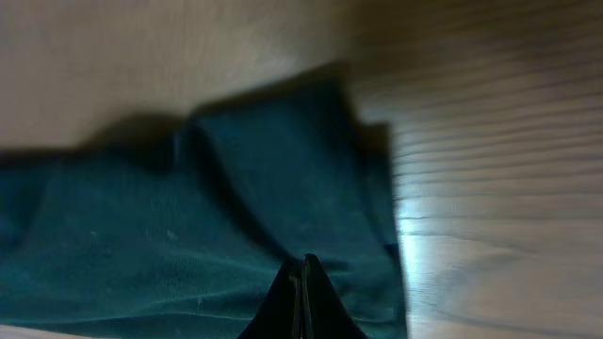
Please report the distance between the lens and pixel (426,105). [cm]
12.4 cm

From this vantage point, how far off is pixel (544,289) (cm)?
14.5 cm

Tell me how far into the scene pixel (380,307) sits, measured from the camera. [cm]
17.1 cm

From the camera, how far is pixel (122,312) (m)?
0.225 m

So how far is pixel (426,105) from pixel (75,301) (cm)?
27.5 cm

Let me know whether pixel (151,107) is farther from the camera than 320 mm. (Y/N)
N

